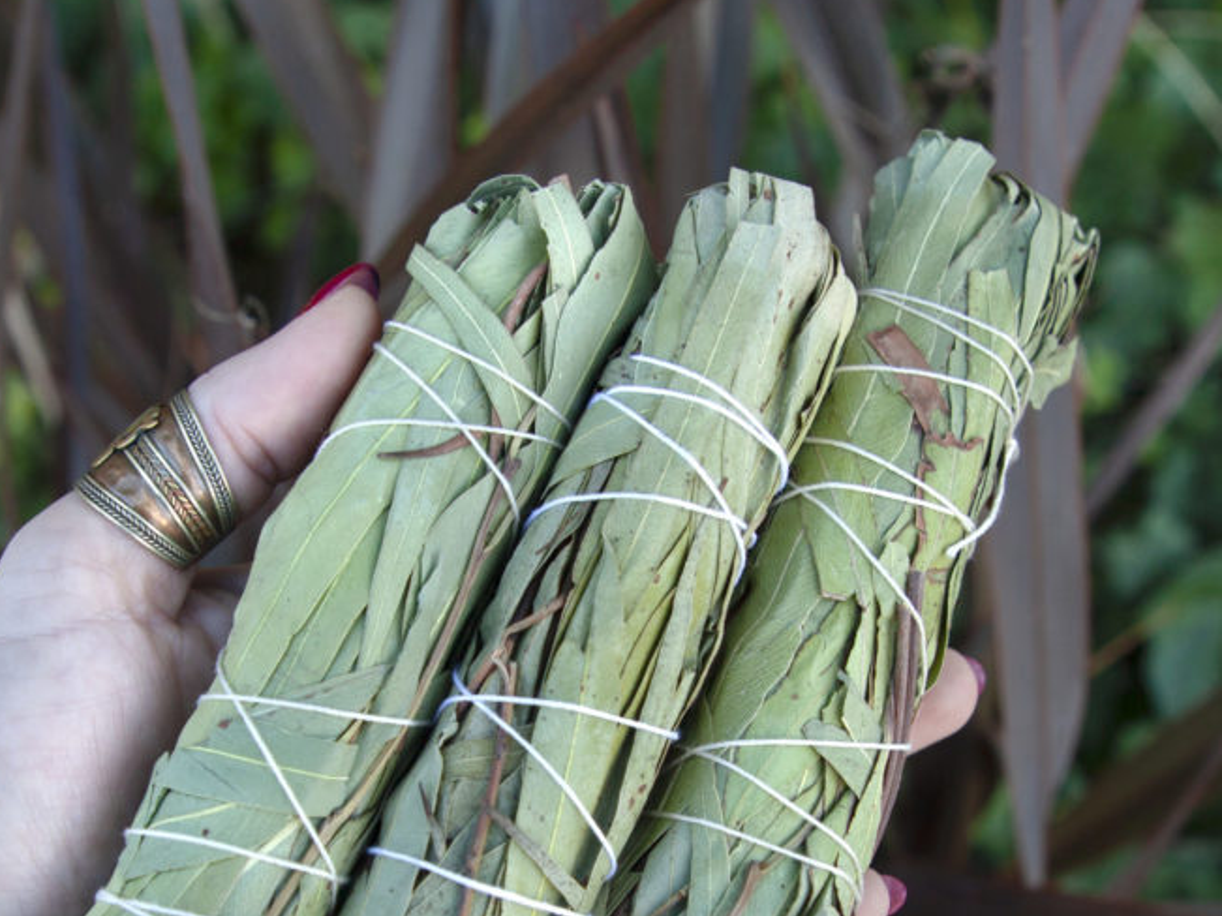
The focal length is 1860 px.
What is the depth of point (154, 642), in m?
0.52
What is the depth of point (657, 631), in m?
0.46
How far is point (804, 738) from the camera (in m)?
0.46
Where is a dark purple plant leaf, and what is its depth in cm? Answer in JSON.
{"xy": [1040, 618], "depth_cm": 56.7}
